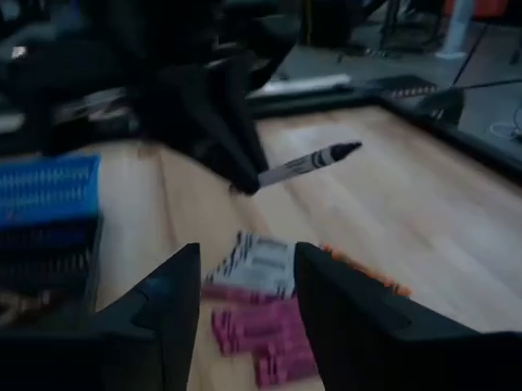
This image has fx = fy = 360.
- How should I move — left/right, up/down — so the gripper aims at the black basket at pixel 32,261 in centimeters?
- 17 cm to the left, 11 cm down
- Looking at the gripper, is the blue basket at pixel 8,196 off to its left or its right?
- left
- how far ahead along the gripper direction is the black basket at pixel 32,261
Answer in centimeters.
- 18 cm
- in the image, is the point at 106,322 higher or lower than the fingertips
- lower
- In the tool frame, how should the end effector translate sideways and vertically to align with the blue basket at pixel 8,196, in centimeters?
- 24 cm to the left, 8 cm down
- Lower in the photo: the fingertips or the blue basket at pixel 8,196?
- the fingertips
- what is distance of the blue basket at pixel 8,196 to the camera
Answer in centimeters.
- 40 cm
